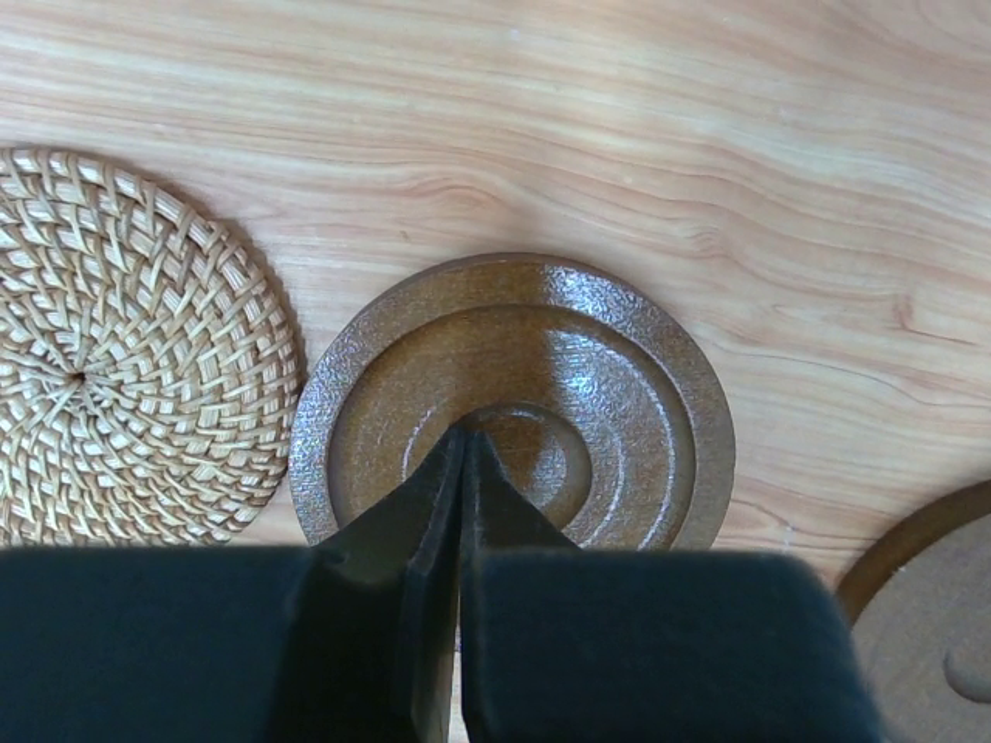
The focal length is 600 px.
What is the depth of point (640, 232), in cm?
14.0
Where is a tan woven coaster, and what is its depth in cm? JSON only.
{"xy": [149, 380], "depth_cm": 14.5}
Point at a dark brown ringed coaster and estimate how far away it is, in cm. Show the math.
Pixel: (596, 398)
Edges: (302, 396), (724, 403)
Size in pixels = sqrt((724 - 302)^2 + (403 - 396)^2) = 422 px
Real size: about 10.3 cm
Depth = focal length * real size / size in pixels = 600 * 10.3 / 422 = 14.6 cm
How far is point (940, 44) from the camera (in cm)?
12.8
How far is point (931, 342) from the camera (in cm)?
15.1
